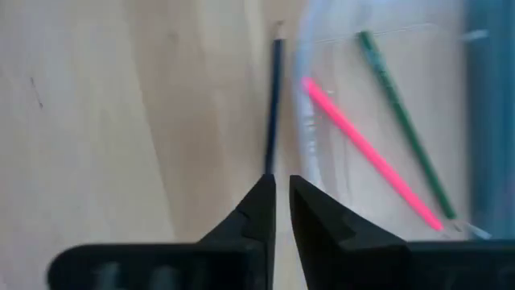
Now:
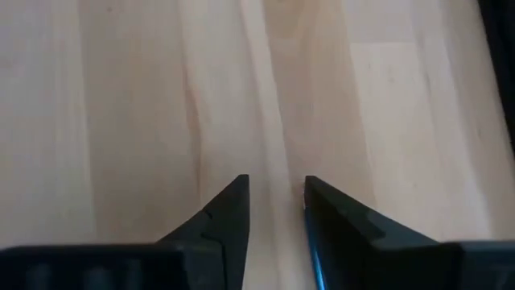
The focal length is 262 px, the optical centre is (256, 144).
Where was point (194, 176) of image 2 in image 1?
out of view
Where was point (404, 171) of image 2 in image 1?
out of view
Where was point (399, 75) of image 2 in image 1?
out of view
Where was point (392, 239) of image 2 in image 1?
on the gripper
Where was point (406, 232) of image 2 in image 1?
on the gripper
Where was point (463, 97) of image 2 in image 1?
out of view
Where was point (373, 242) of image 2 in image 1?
on the gripper
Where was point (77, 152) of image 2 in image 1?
out of view
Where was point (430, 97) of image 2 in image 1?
out of view
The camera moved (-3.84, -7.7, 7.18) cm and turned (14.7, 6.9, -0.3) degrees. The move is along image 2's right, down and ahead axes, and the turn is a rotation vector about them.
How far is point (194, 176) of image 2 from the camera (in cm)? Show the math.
Match in image 1: out of view, so can't triangulate
Depth ≈ 12.1 cm
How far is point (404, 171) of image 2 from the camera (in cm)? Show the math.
Match in image 1: out of view, so can't triangulate
Depth ≈ 14.1 cm
